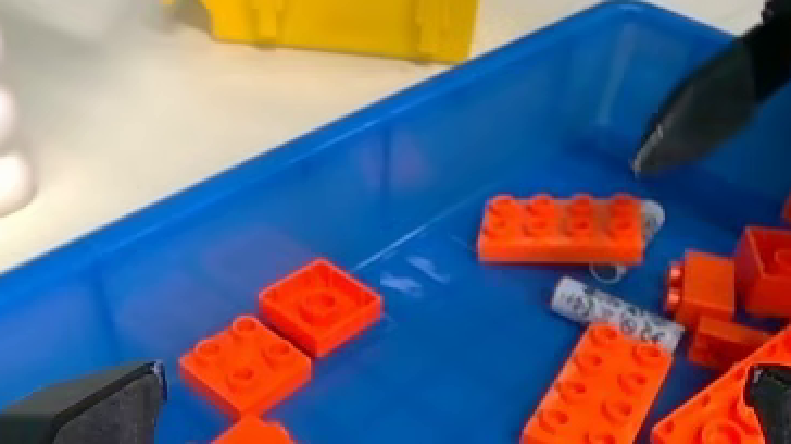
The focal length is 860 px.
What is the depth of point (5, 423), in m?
0.075
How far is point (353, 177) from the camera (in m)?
0.292
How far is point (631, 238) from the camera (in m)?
0.313
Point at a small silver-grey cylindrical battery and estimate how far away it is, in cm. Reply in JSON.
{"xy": [585, 305], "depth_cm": 30.0}
